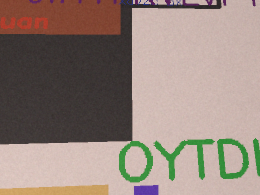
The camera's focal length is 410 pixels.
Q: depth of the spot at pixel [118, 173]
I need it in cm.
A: Around 24.1 cm
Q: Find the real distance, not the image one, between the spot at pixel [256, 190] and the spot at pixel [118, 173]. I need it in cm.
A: Around 8.1 cm
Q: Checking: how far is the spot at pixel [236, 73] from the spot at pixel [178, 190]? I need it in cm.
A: Around 9.1 cm
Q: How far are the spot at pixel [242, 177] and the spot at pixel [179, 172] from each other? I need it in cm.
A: Around 3.8 cm
